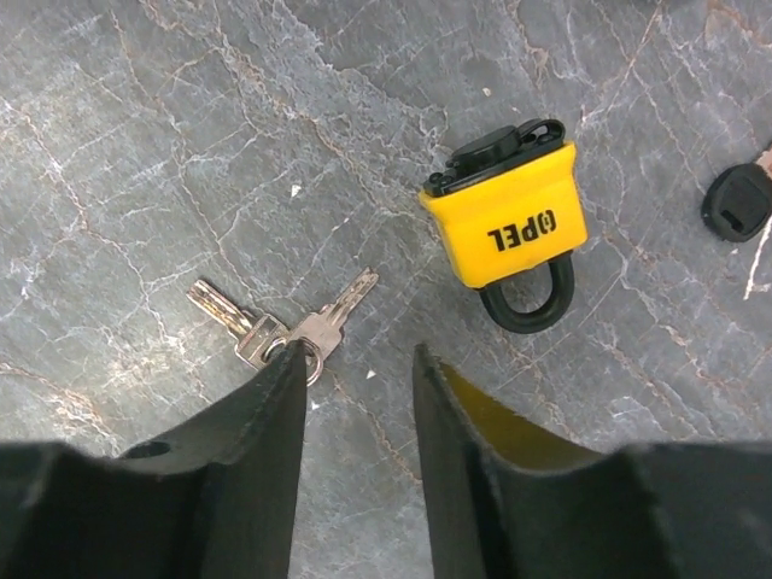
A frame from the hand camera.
Q: To close the gap between the small silver key seen at column 320, row 331 and the yellow-and-black padlock by moving only the yellow-and-black padlock, which way should the arm slide it in the image, right or left?
[A] right
[B] left
A: B
Q: If x increases rightward in the image, is the image x of the small silver key seen at column 320, row 331 minus the image x of the yellow-and-black padlock negative or positive?
[A] negative
[B] positive
A: A
Q: Sorting by position in the frame with the lowest in the image listed first, which of the yellow-and-black padlock or the small silver key seen at column 320, row 331 comes first?
[A] the small silver key
[B] the yellow-and-black padlock
A: A
